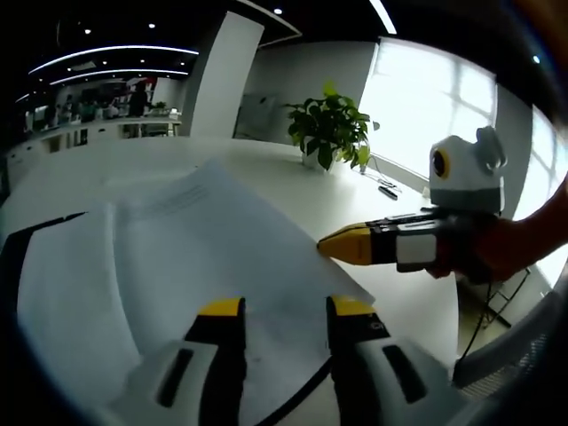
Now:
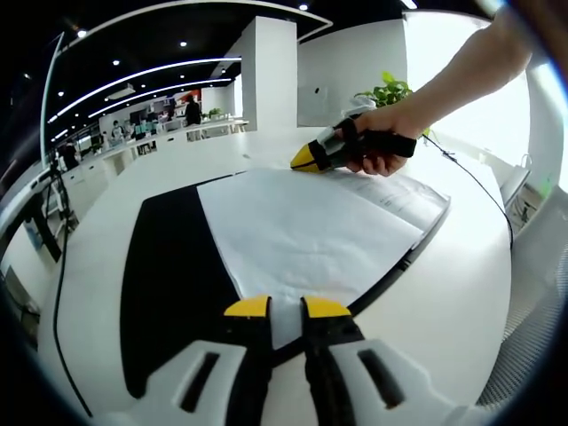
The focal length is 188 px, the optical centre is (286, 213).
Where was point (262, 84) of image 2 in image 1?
[207, 85]
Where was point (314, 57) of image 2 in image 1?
[272, 66]
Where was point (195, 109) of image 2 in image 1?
[141, 99]
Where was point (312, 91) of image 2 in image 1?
[258, 101]
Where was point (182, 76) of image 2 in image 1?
[142, 61]
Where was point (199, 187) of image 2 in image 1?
out of view
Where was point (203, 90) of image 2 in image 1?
[159, 79]
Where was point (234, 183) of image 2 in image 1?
[49, 237]
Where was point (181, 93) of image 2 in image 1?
[137, 78]
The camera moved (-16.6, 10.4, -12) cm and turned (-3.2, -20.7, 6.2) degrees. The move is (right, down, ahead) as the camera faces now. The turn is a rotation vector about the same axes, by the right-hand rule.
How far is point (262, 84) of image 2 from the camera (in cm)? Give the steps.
Match in image 1: (207, 85)
Lens distortion: too large to triangulate
Estimated depth ≈ 229.4 cm
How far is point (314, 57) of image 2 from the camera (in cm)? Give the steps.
Match in image 1: (272, 66)
Lens distortion: too large to triangulate
Estimated depth ≈ 276.9 cm
